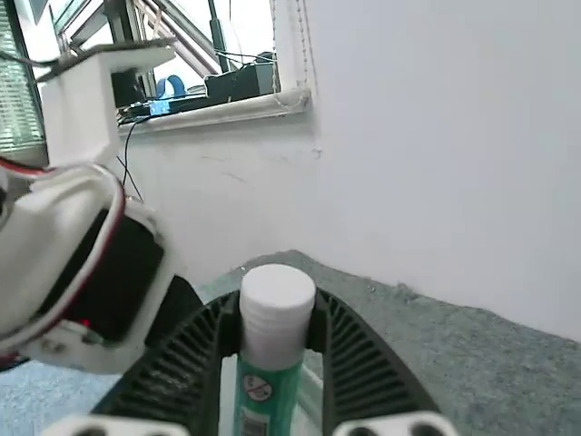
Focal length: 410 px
Which is closest to the camera between the glue stick seen at 270,349 and the point at 521,286? Answer: The glue stick seen at 270,349
How far is the point at 448,272 from where the picture was taken? Answer: 0.460 m
Tell me the distance from the viewpoint to the point at 427,47. Answer: 0.408 m
